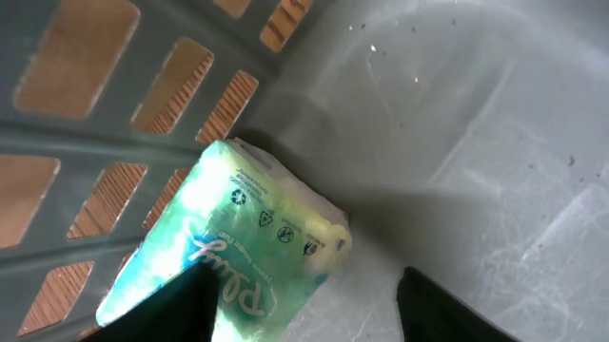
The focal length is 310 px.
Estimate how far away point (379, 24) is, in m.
0.11
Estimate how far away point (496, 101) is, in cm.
9.9
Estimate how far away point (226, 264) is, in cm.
8.8
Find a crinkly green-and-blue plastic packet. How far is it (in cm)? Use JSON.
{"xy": [245, 221], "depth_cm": 8.7}
